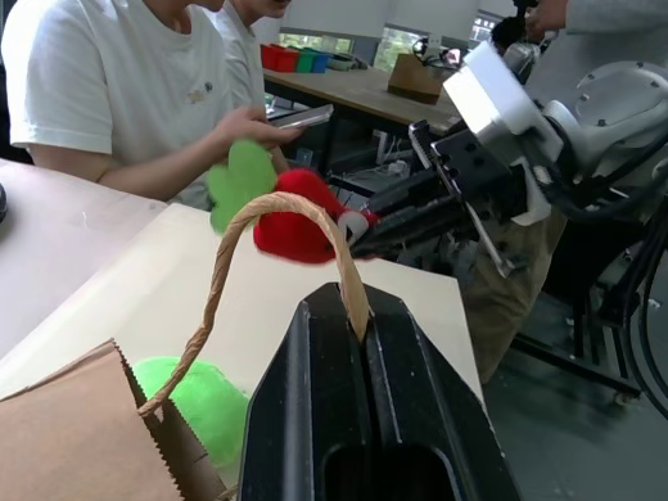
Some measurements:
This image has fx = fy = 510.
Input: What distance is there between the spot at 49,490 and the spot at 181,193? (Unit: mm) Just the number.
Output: 738
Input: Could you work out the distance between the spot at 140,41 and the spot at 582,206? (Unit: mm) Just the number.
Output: 704
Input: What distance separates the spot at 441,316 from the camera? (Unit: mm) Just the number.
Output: 547
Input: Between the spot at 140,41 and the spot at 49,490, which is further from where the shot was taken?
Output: spot at 140,41
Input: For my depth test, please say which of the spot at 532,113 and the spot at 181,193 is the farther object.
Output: spot at 181,193
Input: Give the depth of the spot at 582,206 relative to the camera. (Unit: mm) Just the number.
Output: 281
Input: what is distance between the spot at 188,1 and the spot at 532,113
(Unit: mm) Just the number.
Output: 708
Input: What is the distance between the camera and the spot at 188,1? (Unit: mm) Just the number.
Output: 794
